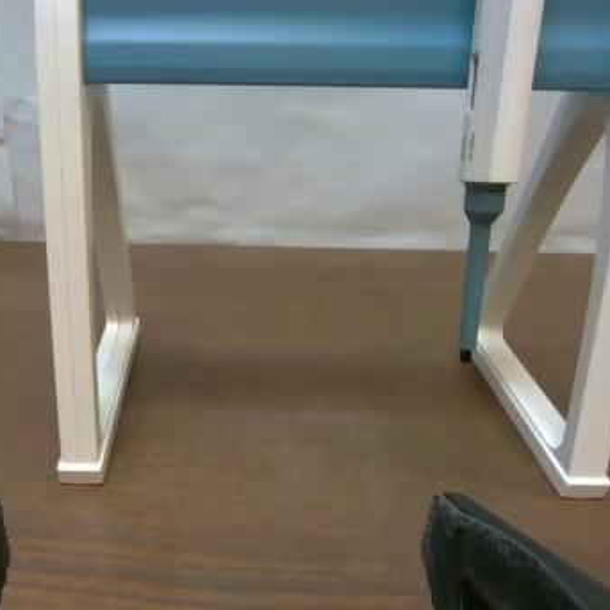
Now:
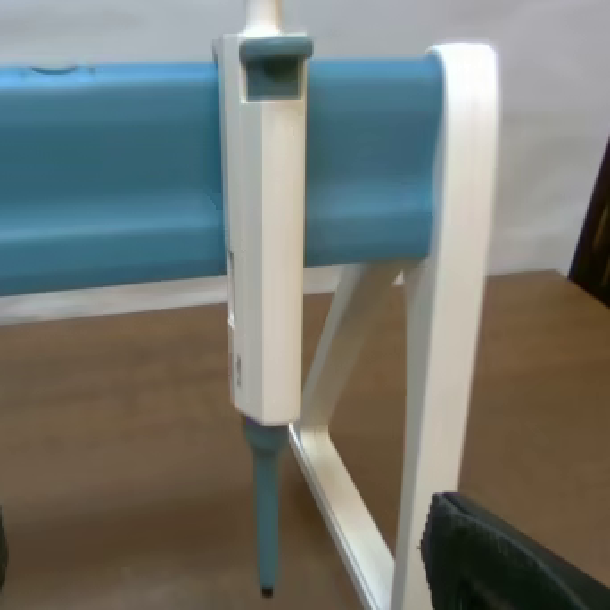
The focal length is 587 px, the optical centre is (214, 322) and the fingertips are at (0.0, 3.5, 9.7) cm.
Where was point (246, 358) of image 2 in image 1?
[479, 133]
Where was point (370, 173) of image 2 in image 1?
[593, 12]
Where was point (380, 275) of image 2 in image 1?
[584, 135]
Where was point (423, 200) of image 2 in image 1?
out of view
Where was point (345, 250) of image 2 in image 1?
[564, 77]
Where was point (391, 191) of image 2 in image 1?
[608, 31]
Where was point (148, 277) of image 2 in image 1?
[400, 82]
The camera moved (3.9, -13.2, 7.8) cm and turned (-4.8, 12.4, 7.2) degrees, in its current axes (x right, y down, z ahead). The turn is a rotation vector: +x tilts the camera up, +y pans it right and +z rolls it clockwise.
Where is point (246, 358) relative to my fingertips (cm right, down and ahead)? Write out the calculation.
Match in image 1: (479, 133)
Lens distortion: small
With the camera's turn undone = (479, 133) rotated by (4.8, -12.4, -7.2) degrees = (317, 68)
Shift in y = 68 - 358 = -290 px
Pixels from centre = 68 - 322 = -254 px
Depth = (focal length * move down - pixels from centre * move ahead) / shift = (587 * (-13.2) - (-254) * 7.8) / (-290) = (-7748.4 - (-1981.2)) / (-290) = -5767.2 / (-290) = 19.9 cm
Right of the camera = (x - centre x) * depth / focal length = (246 - 214) * 19.9 / 587 = 1.1 cm
Down from the camera = (y - centre y) * depth / focal length = (358 - 322) * 19.9 / 587 = 1.2 cm
From the fingertips = (right, down, depth) - fingertips = (1.1, 1.2, 19.9) - (0.0, 3.5, 9.7) = (1.1, -2.3, 10.2) cm
Between the fingers? no
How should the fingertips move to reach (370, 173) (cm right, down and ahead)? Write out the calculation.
Match in image 1: (593, 12)
Lens distortion: small
With the camera's turn undone = (593, 12) rotated by (4.8, -12.4, -7.2) degrees = (406, -54)
Shift in y = -54 - 173 = -227 px
Pixels from centre = -54 - 322 = -376 px
Depth = (focal length * move down - pixels from centre * move ahead) / shift = (587 * (-13.2) - (-376) * 7.8) / (-227) = (-7748.4 - (-2932.8)) / (-227) = -4815.6 / (-227) = 21.2 cm
Right of the camera = (x - centre x) * depth / focal length = (370 - 214) * 21.2 / 587 = 5.6 cm
Down from the camera = (y - centre y) * depth / focal length = (173 - 322) * 21.2 / 587 = -5.4 cm
From the fingertips = (right, down, depth) - fingertips = (5.6, -5.4, 21.2) - (0.0, 3.5, 9.7) = (5.6, -8.9, 11.5) cm
Between the fingers? no
